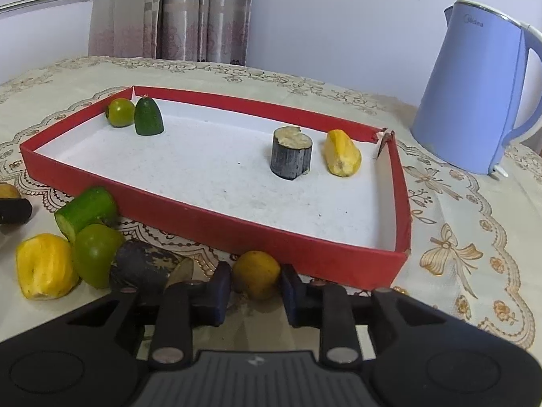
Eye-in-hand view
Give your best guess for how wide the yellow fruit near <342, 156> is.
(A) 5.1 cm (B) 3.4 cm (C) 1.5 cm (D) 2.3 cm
B
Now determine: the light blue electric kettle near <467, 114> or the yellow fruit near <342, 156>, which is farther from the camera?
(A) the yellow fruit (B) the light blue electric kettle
B
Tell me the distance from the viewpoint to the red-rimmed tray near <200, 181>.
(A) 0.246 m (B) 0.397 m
A
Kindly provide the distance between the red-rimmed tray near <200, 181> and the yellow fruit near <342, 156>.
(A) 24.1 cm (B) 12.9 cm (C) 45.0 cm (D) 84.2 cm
B
